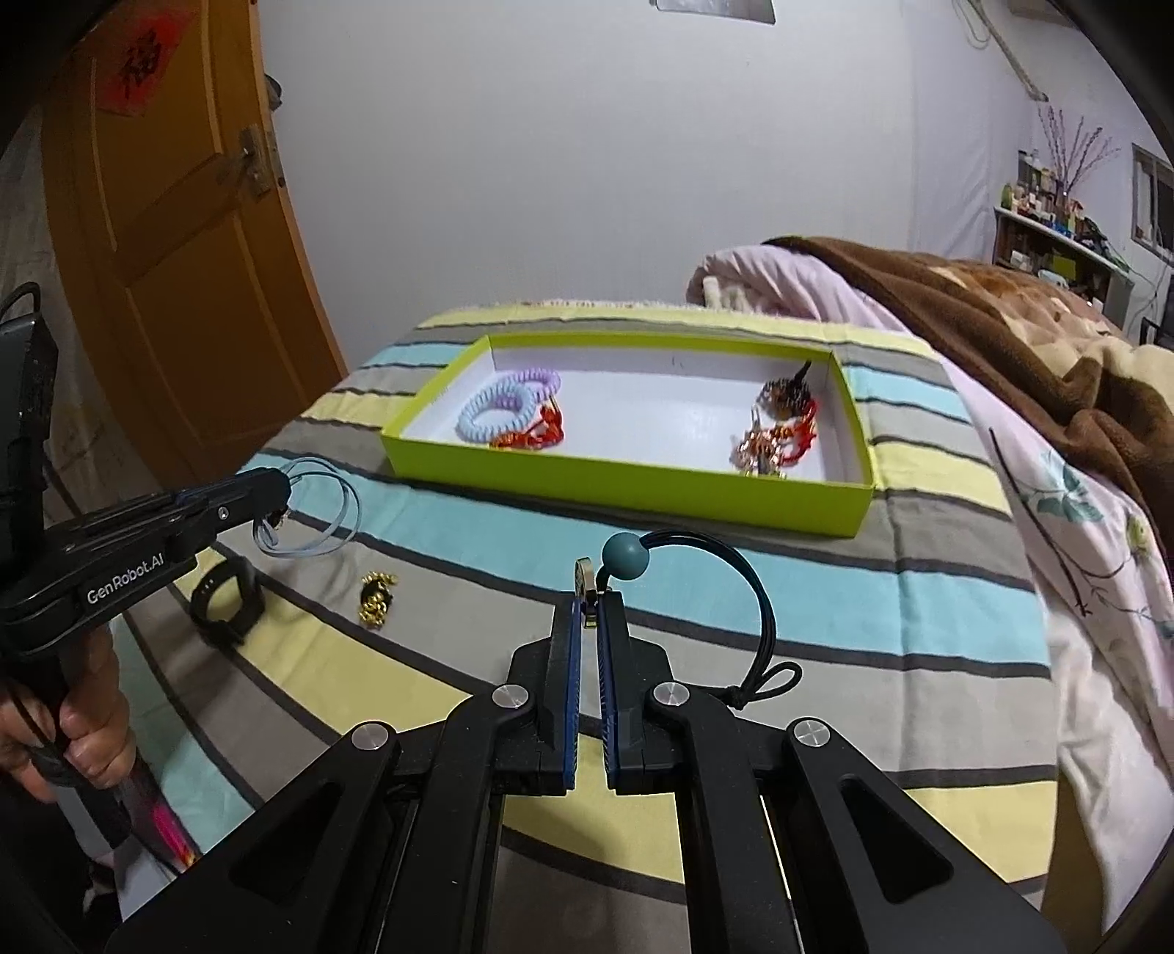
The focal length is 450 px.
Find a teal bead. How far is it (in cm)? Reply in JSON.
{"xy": [625, 558], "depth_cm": 11.8}
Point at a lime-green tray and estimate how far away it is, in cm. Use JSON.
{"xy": [829, 508], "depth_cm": 18.7}
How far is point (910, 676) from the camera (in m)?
0.137
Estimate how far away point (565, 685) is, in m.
0.083
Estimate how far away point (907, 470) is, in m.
0.216
